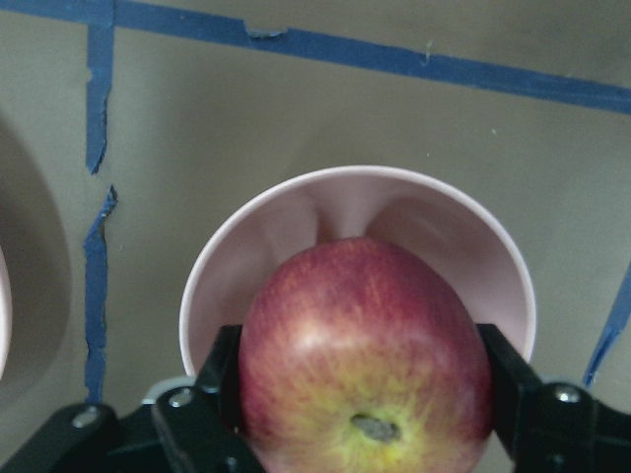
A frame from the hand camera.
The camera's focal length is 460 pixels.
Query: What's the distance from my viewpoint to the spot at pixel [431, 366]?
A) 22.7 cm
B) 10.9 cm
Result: B) 10.9 cm
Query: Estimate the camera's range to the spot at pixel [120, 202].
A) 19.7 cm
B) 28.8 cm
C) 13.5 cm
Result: A) 19.7 cm
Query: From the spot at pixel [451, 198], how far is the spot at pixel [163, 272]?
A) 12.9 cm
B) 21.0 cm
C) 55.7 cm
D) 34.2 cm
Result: A) 12.9 cm
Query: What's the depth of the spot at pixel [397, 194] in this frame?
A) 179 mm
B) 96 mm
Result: A) 179 mm
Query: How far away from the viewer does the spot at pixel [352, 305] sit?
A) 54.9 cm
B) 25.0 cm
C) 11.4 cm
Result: C) 11.4 cm
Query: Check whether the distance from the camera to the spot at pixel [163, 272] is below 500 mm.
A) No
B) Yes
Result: B) Yes
